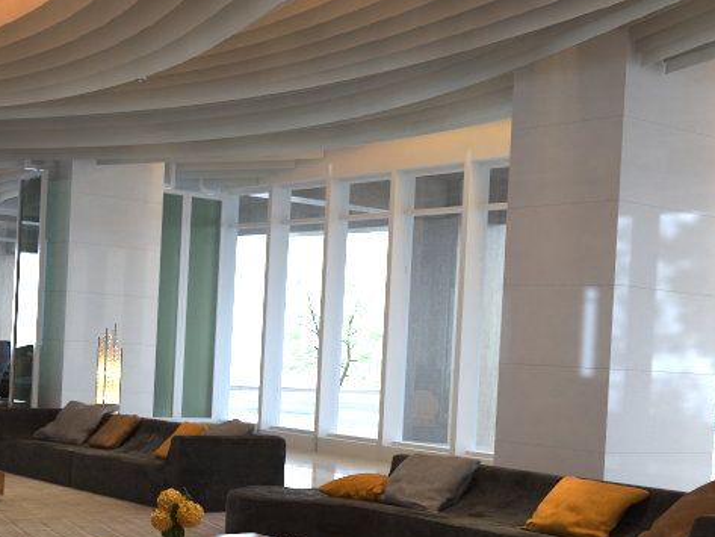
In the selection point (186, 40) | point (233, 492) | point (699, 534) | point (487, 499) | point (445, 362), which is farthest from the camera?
point (445, 362)

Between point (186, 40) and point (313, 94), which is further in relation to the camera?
point (313, 94)

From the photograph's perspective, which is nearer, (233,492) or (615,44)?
(233,492)

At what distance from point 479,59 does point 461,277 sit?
4628 millimetres

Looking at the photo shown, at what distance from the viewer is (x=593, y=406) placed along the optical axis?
32.3 feet

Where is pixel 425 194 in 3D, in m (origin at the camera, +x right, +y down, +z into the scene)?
(0.82, -0.88, 16.13)

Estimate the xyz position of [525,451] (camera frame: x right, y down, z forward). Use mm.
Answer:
(1309, 1434, 10415)

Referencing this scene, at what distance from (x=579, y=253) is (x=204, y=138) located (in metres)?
6.09

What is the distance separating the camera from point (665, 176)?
33.2ft

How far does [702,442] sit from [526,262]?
2.00m

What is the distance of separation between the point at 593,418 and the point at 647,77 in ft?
8.48

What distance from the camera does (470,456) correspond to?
14.9 metres

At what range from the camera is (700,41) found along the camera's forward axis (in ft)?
30.0

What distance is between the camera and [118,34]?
11.4m

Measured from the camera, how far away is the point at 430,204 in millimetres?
16037

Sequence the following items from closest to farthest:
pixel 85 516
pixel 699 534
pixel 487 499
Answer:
pixel 699 534 → pixel 487 499 → pixel 85 516

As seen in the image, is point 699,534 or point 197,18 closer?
point 699,534

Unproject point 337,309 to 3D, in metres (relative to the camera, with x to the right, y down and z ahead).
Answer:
(-0.24, 0.53, 17.40)

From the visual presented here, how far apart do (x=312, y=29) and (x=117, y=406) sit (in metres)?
4.15

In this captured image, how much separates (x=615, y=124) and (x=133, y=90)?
17.8 feet

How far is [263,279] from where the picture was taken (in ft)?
62.2

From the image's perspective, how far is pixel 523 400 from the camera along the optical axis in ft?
34.4

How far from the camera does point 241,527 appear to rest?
8.48 m
